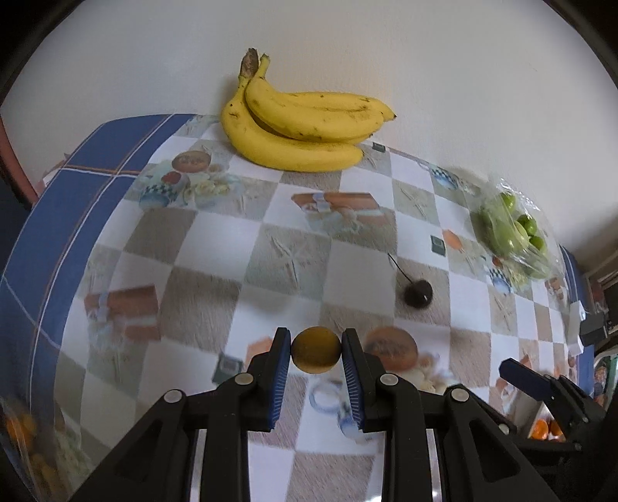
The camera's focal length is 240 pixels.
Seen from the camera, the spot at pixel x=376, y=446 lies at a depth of 6.0 inches.
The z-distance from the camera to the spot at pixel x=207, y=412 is 2.6 inches.
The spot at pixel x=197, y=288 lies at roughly 7.1 inches from the camera.
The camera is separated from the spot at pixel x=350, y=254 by 8.6 inches.
